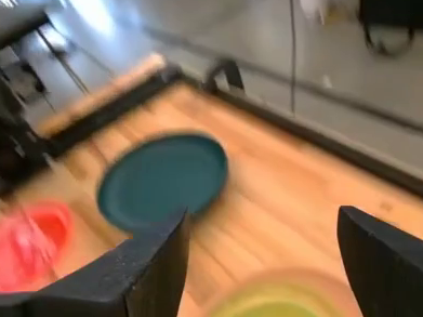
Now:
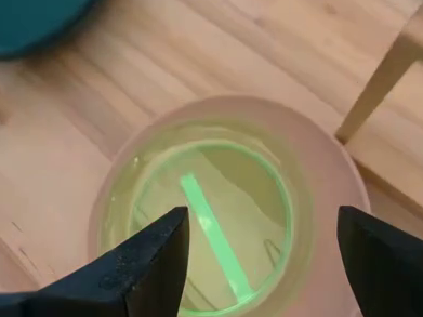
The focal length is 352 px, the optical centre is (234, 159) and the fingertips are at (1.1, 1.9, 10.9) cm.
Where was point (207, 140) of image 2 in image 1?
[273, 298]
